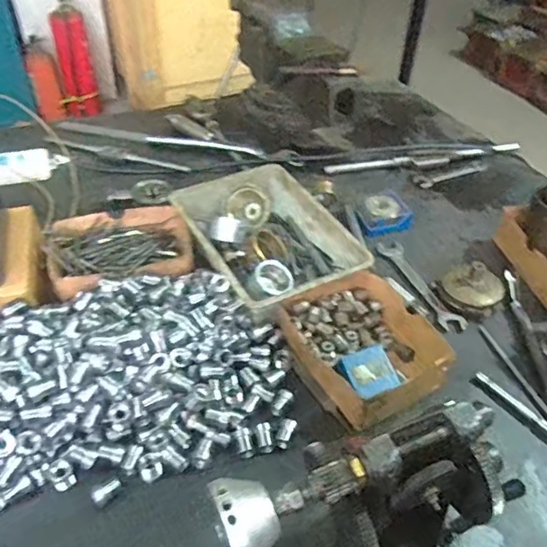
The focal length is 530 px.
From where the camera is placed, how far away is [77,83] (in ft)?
7.236

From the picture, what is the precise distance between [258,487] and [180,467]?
21.0cm

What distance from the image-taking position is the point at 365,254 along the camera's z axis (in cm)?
65.7

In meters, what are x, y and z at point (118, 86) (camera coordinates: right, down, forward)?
(-0.703, -0.847, 2.413)

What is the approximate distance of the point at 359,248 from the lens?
66.4cm

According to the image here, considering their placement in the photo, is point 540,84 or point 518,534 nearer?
point 518,534

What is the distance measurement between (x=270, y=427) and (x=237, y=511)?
23.9cm

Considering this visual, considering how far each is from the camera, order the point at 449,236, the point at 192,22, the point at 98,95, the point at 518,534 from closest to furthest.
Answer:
1. the point at 518,534
2. the point at 449,236
3. the point at 192,22
4. the point at 98,95

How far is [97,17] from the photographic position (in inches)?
86.04

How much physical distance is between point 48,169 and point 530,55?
7.925 ft

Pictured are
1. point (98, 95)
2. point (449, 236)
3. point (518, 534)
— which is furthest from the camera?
point (98, 95)

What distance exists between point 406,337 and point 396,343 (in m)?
0.017

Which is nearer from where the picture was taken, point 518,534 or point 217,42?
point 518,534

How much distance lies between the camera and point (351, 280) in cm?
66.1

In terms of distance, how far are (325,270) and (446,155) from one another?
1.390 ft

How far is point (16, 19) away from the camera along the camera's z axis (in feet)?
6.653

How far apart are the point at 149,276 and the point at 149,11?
1669mm

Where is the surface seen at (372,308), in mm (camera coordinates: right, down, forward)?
(119, 42, 637)

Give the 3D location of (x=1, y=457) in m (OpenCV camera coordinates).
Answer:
(-0.238, 0.161, 0.466)

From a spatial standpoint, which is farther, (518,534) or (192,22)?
(192,22)

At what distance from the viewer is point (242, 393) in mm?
563

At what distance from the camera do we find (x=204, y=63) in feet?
7.027

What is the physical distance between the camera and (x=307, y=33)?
1.010m
